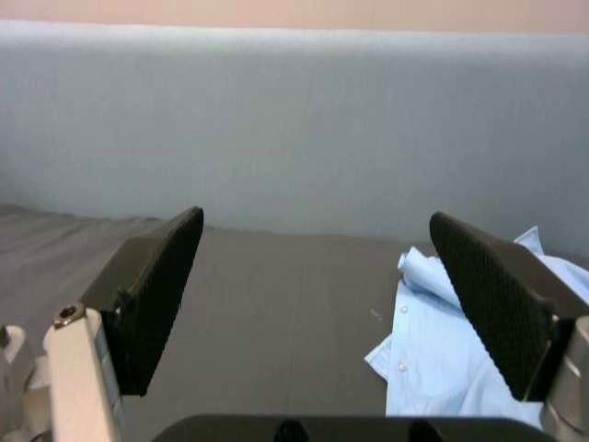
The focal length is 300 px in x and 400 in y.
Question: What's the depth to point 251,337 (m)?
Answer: 0.471 metres.

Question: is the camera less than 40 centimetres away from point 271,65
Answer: Nope.

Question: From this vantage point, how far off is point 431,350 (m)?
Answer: 0.431 metres.

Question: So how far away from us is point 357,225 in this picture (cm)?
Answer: 75.4 centimetres.

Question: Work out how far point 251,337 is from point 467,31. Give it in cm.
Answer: 67.1 centimetres.

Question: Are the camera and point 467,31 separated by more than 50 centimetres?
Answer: Yep.

